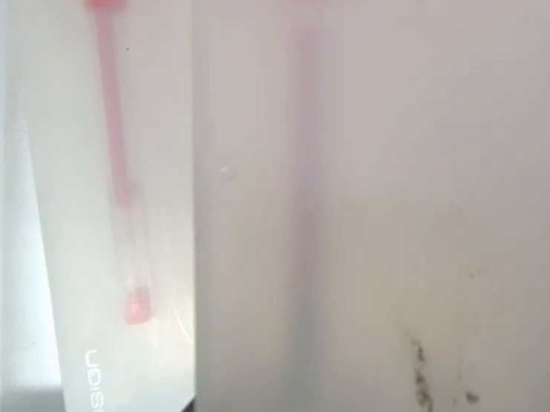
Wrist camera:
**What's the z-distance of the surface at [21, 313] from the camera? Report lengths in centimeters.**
19.2 centimeters

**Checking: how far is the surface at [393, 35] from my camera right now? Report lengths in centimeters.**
7.2 centimeters

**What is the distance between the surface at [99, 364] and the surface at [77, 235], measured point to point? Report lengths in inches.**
1.6 inches

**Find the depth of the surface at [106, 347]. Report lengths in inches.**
7.5 inches

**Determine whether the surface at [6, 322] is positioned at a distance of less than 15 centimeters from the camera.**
no

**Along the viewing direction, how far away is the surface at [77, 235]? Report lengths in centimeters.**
18.5 centimeters

